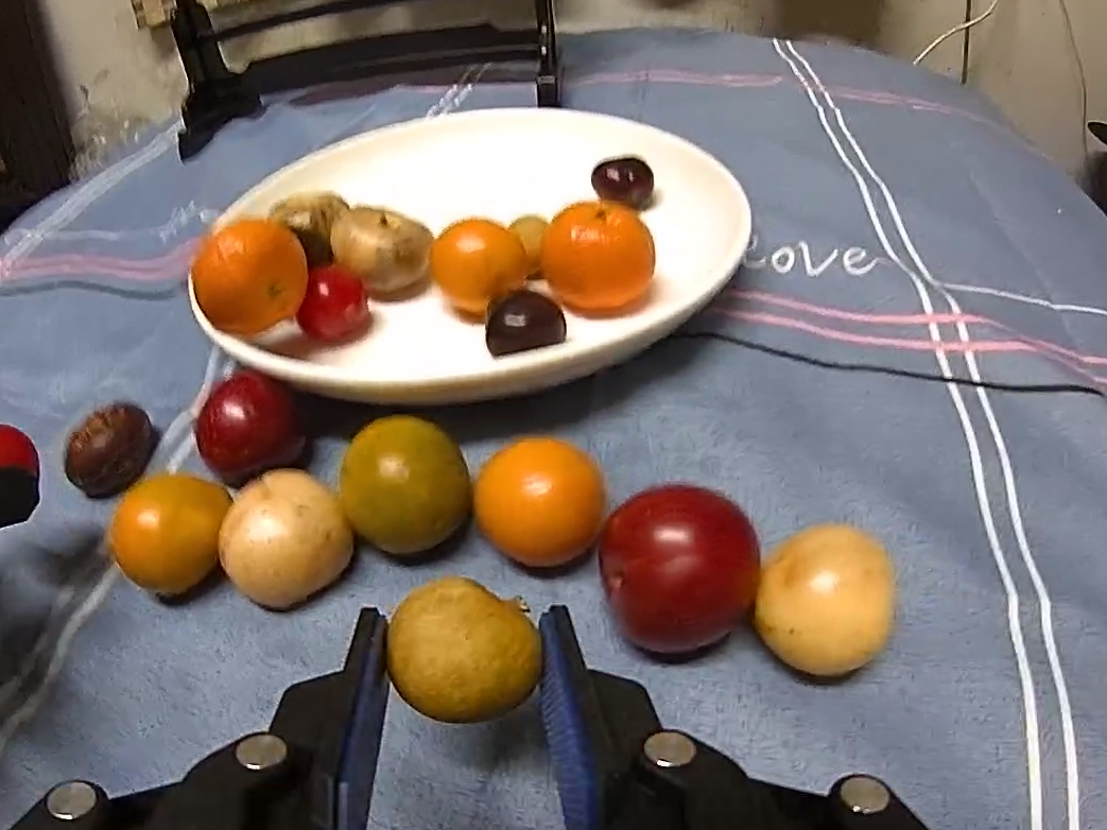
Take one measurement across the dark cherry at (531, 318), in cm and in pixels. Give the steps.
Real span ~ 2.7 cm
Edge pixels: (485, 328), (561, 312)
Span in pixels = sqrt((561 - 485)**2 + (328 - 312)**2) = 78 px
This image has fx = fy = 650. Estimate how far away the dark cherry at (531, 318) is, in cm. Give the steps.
Distance = focal length * real span / span in pixels = 650 * 2.7 / 78 = 22.5 cm
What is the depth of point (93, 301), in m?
0.348
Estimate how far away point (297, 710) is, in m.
0.088
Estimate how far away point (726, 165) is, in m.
0.339
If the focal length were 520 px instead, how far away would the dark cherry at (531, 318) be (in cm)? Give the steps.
Distance = focal length * real span / span in pixels = 520 * 2.7 / 78 = 18.0 cm
